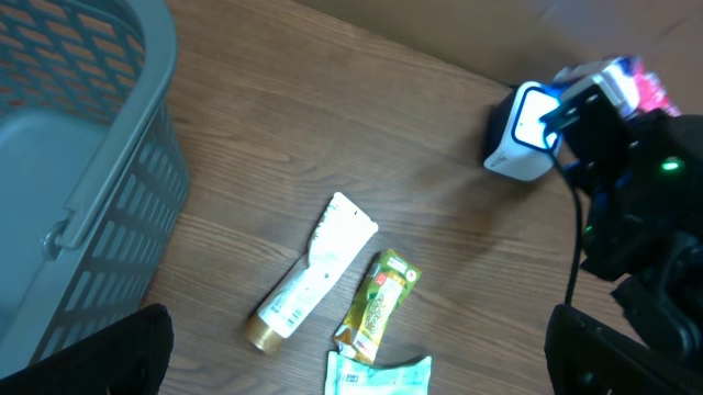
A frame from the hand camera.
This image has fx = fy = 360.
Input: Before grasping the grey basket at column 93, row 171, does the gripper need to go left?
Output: yes
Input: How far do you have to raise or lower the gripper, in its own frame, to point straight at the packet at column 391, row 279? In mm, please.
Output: down 211 millimetres
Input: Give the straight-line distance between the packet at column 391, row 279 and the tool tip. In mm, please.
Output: approximately 354 millimetres
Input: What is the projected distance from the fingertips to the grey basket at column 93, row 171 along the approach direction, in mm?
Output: approximately 106 millimetres
